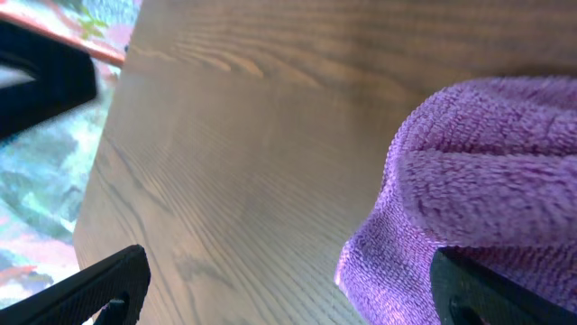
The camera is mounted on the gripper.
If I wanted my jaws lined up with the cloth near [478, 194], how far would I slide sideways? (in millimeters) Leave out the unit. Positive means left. -56
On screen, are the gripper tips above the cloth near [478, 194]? no
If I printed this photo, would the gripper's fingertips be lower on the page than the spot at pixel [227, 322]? no
